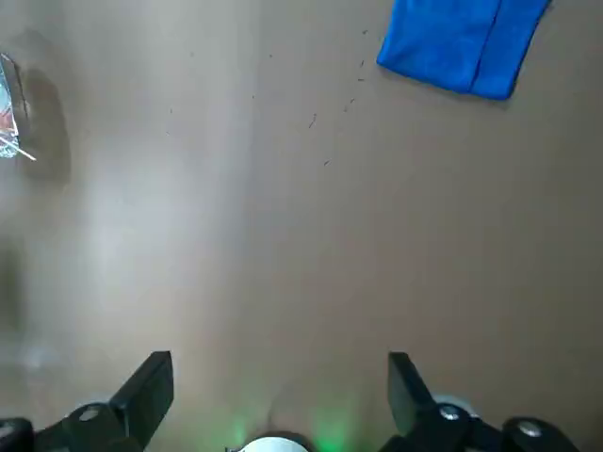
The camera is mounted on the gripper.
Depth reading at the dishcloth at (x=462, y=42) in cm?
44.0
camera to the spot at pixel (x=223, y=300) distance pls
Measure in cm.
58.2
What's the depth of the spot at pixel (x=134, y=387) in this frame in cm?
11.1
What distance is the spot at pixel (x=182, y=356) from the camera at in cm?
62.2
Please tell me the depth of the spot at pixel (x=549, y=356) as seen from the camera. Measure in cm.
58.0
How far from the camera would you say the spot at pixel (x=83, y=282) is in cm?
58.7
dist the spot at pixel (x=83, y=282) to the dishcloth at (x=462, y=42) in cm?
65.0
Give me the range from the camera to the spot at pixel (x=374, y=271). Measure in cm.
55.2
